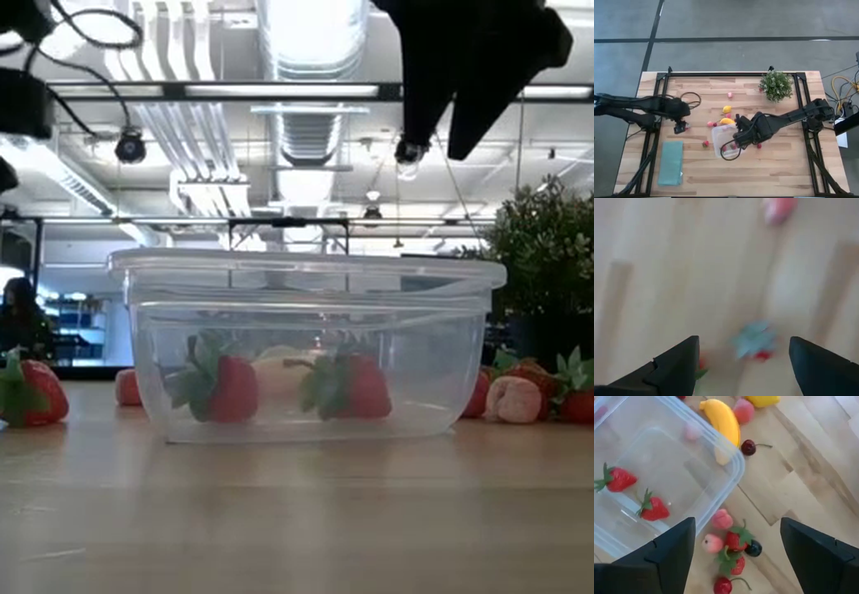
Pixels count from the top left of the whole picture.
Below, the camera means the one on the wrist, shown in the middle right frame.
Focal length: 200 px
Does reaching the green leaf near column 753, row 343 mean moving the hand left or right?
right
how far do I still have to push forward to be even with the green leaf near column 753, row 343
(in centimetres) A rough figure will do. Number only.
9
